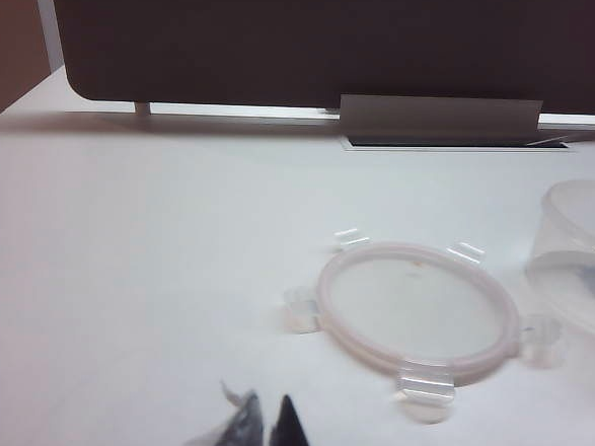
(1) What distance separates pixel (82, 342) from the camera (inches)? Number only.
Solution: 12.6
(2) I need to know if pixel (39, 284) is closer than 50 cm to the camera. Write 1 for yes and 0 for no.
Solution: 1
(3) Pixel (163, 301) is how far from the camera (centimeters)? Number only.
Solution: 36.0
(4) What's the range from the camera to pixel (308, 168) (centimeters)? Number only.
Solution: 61.5
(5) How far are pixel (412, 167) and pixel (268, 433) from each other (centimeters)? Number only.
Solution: 45.9
